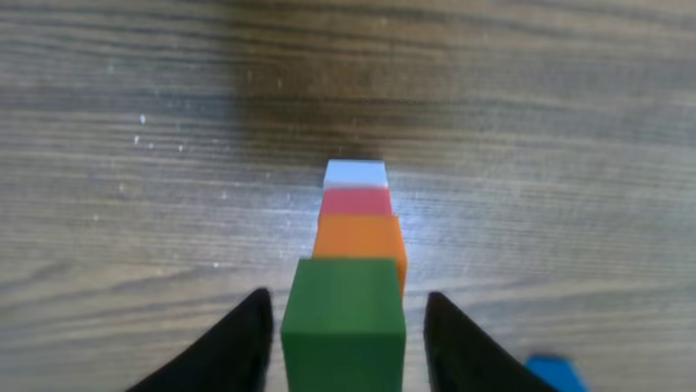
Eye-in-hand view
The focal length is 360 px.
gripper lateral delta to the red cube @ [357, 200] (centimeters) ... right by 0.3
the red cube @ [357, 200] distance along gripper axis (centimeters) ... 4.2
claw tip to the orange cube @ [364, 236] distance (centimeters) ... 2.2
fingertip aim correction toward the white cube @ [355, 172] (centimeters) ... right by 0.3 and up by 1.2
